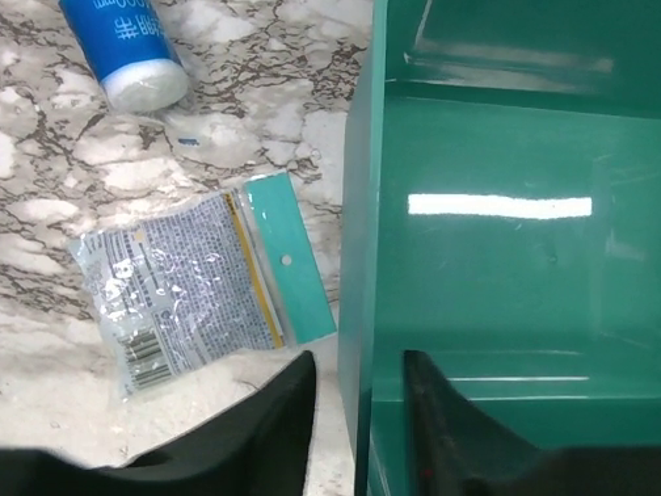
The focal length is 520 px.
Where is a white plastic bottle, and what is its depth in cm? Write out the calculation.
Location: (108, 9)
Opposite edges: (84, 52), (157, 16)
Apparent size = √((157 - 84)² + (52 - 16)²) = 81 px
True size ≈ 2.9 cm
Depth = focal length × true size / apparent size = 520 × 2.9 / 81 = 18.6 cm
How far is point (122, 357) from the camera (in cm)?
21.1
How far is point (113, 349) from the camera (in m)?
0.211
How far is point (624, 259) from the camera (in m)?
0.255
